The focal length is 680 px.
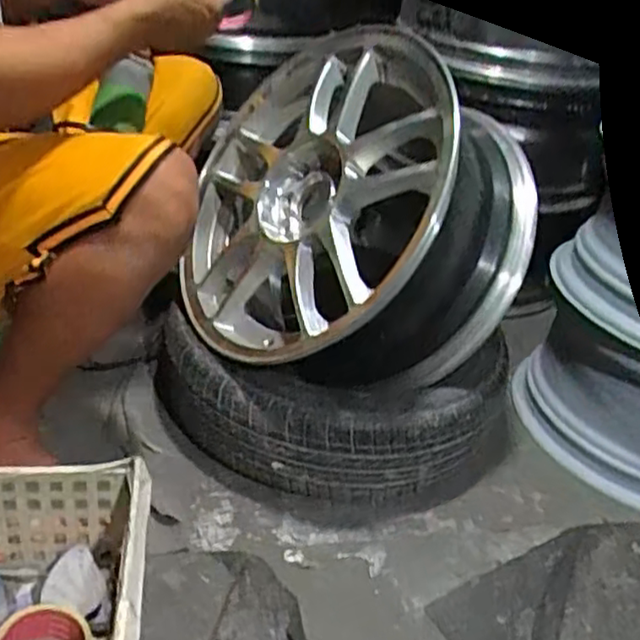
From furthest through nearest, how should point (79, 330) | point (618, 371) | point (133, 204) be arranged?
point (618, 371) > point (79, 330) > point (133, 204)

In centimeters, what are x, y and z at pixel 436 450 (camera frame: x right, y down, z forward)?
(14.5, 16.3, 85.1)

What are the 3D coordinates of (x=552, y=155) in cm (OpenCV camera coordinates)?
(42.2, -29.8, 123.1)

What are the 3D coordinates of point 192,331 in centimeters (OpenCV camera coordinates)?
(-17.7, 1.6, 94.9)

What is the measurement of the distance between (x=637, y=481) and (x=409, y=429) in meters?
0.411

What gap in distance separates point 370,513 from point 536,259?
70.0 cm

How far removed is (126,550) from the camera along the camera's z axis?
1.966 feet

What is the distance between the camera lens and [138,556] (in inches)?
24.14

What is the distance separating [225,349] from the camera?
866mm

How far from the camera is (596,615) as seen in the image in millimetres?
776

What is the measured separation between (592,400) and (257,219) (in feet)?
1.828

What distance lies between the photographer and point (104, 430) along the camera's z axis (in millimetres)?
1009

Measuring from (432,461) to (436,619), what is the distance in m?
0.186

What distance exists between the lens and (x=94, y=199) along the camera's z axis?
0.667 metres

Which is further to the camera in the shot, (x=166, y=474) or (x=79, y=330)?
(x=166, y=474)

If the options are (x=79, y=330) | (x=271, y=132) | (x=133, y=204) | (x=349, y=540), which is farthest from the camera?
(x=271, y=132)

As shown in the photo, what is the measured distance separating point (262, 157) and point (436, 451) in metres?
0.503

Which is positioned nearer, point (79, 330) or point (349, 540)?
point (79, 330)

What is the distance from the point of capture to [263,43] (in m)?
1.506

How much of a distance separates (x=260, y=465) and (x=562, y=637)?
1.300ft

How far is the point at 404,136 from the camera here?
0.789m

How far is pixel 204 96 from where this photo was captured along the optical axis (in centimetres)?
99.0

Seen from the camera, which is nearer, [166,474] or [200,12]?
[200,12]
